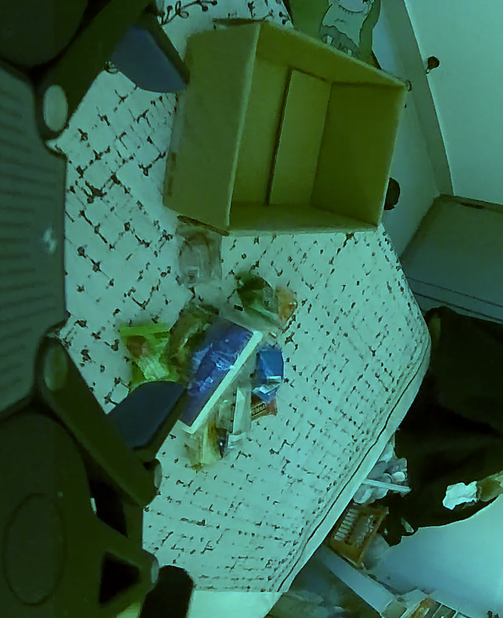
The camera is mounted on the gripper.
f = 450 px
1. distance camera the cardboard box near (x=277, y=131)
16.0 inches
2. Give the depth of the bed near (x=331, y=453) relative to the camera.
26.8 inches
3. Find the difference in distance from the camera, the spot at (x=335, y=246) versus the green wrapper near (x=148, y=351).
6.9 inches
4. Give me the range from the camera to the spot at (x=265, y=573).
25.9 inches
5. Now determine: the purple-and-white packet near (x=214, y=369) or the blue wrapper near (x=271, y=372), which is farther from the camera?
the blue wrapper
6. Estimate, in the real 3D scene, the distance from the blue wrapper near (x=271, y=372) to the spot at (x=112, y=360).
7.5 inches
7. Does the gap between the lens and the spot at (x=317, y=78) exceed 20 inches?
nope
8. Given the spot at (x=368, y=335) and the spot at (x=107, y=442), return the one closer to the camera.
the spot at (x=107, y=442)
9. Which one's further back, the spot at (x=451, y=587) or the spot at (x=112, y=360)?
the spot at (x=451, y=587)
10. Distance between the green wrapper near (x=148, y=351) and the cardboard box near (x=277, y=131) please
9.4 inches
